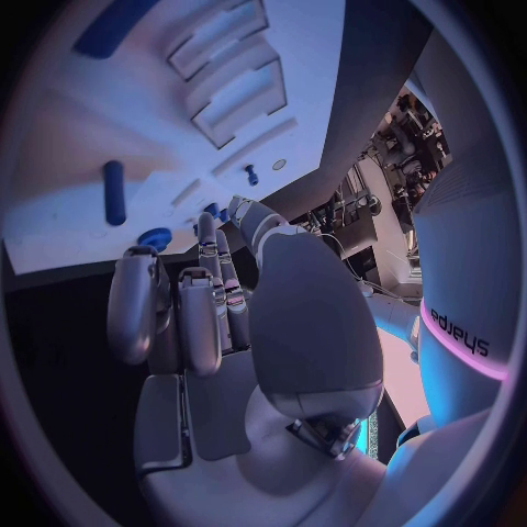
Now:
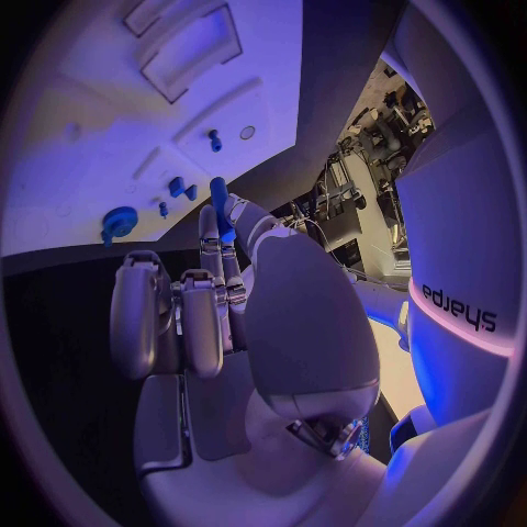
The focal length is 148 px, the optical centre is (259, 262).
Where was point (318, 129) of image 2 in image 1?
[341, 152]
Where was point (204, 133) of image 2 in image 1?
[241, 167]
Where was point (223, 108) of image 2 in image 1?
[261, 146]
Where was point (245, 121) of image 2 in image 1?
[278, 155]
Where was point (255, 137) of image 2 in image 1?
[285, 167]
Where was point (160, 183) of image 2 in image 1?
[197, 209]
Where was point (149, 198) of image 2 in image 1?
[184, 220]
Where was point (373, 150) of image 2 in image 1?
[388, 155]
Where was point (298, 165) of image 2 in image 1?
[319, 183]
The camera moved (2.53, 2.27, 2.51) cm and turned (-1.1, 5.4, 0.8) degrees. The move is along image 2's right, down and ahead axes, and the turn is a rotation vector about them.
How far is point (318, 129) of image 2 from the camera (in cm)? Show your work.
In image 1: (341, 152)
Lens distortion: too large to triangulate
Depth ≈ 23.5 cm
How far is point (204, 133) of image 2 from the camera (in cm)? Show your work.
In image 1: (241, 167)
Lens distortion: too large to triangulate
Depth ≈ 14.1 cm
